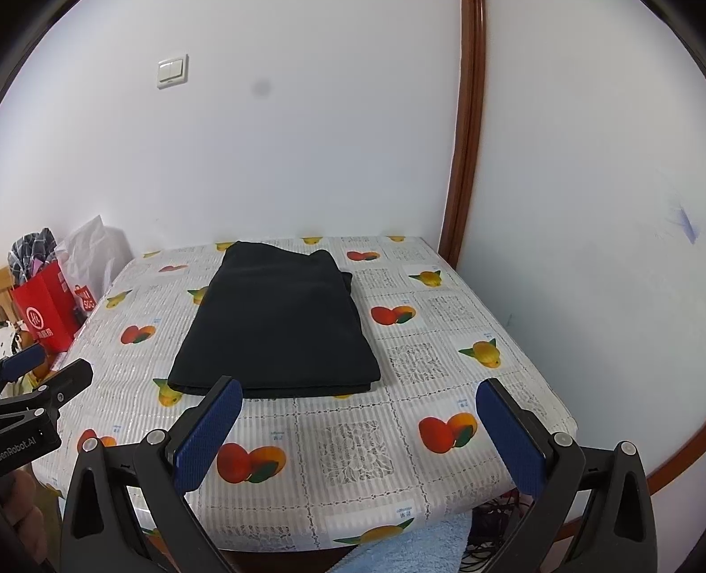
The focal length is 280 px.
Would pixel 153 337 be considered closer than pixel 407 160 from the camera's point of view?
Yes

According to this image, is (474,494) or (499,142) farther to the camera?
(499,142)

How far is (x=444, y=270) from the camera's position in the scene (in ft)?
2.139

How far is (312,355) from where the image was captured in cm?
35.7

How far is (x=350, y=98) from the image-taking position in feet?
1.965

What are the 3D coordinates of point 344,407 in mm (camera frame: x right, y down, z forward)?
(-12, 153, 330)

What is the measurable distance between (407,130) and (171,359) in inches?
29.76

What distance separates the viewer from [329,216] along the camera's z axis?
766 millimetres

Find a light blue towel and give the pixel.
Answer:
(407, 552)

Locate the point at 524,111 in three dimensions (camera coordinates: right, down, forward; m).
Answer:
(0.381, -0.403, 0.449)

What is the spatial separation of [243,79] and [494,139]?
2.142ft

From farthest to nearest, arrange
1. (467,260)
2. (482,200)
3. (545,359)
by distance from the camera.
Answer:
(467,260), (482,200), (545,359)

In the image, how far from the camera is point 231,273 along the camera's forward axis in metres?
0.493

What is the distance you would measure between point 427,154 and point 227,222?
1.945 ft

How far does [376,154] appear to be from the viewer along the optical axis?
69.5 cm

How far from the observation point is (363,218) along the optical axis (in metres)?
0.788

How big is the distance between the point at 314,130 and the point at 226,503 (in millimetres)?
756

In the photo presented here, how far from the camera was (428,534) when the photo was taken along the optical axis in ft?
0.816
